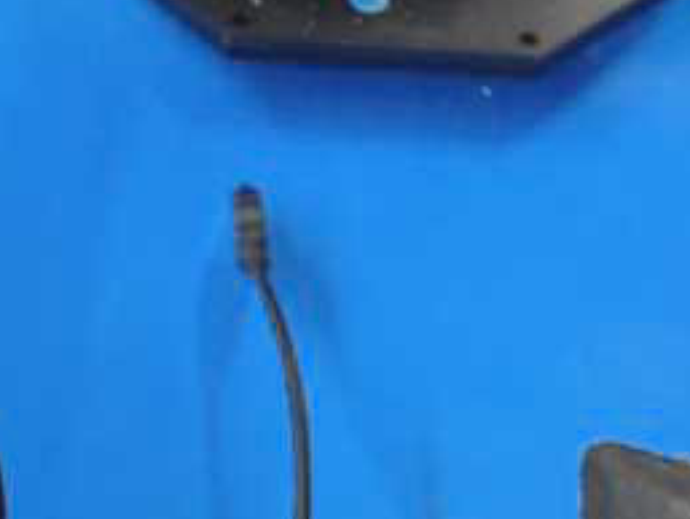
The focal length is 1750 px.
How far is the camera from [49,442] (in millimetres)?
398

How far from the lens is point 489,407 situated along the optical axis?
1.354 feet

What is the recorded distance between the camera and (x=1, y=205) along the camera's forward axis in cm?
45.0

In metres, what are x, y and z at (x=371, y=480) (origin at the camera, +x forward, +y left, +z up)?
(0.396, -0.006, -0.050)

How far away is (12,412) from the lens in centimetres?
40.3

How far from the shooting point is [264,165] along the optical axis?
467mm

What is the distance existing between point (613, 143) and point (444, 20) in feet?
0.192

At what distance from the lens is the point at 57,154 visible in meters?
0.465

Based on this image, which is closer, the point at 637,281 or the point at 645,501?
the point at 645,501

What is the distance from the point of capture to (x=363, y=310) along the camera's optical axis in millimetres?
432

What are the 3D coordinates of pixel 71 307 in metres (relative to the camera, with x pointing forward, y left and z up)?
(0.427, 0.067, -0.012)

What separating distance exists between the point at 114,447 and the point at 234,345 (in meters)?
0.042

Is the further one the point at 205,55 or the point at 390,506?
the point at 205,55

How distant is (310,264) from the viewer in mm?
442

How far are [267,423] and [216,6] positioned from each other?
5.44 inches

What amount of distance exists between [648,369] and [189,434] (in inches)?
4.43

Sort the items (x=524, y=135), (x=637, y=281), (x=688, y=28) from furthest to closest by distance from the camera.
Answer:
(x=688, y=28) > (x=524, y=135) > (x=637, y=281)

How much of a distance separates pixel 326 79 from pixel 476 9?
0.153 feet

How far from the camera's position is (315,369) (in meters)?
0.418

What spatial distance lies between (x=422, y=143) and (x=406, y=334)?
7.0cm

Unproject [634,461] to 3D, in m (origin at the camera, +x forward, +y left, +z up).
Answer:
(0.141, -0.023, -0.016)

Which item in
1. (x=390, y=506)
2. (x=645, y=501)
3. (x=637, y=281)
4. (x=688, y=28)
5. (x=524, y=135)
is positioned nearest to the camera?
(x=645, y=501)
